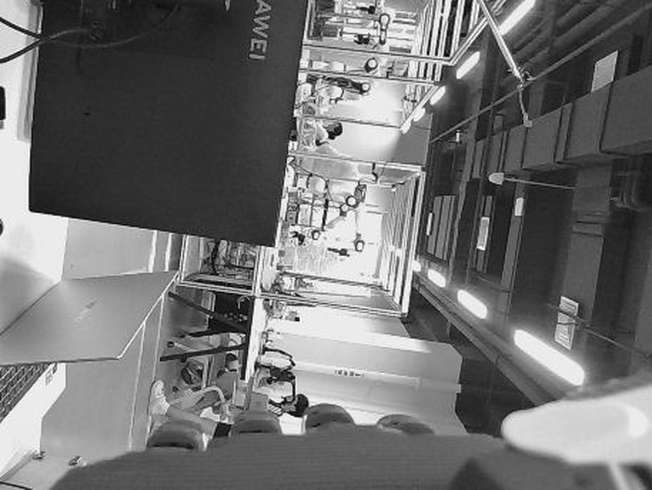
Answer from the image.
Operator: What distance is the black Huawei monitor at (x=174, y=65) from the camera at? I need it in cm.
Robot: About 78 cm.
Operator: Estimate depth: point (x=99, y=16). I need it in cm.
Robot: About 77 cm.
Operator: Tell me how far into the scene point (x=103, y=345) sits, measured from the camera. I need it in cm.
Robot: About 81 cm.
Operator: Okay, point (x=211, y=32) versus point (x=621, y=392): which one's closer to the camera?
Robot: Point (x=621, y=392).
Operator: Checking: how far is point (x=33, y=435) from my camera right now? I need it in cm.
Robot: About 103 cm.
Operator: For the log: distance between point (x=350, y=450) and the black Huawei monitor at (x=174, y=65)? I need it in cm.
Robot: About 75 cm.
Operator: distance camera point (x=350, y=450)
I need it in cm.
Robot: About 10 cm.
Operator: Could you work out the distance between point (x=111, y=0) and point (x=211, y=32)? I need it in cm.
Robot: About 12 cm.
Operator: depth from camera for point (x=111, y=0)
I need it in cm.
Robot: About 77 cm.
